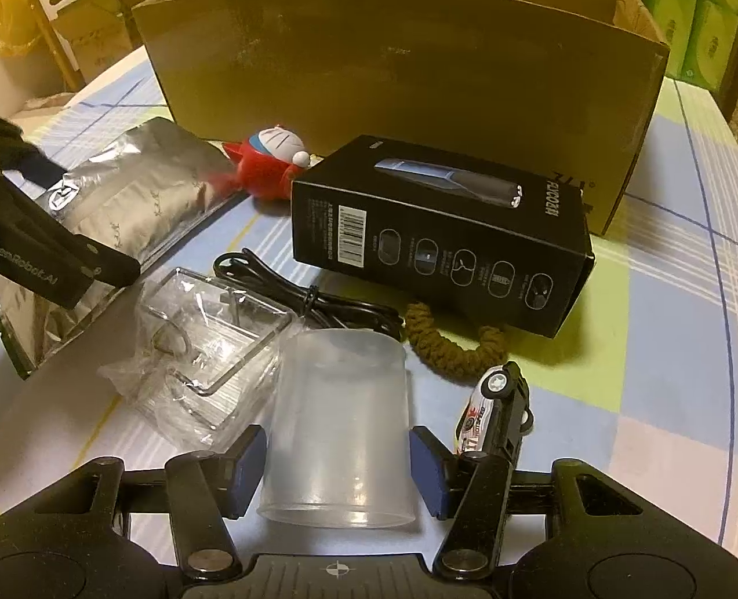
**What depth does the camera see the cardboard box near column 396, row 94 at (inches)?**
8.7 in

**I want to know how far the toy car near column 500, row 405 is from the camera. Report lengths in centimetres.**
15.0 cm

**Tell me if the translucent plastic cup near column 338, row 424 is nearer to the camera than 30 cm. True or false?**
True

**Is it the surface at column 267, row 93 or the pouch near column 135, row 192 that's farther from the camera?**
The surface at column 267, row 93

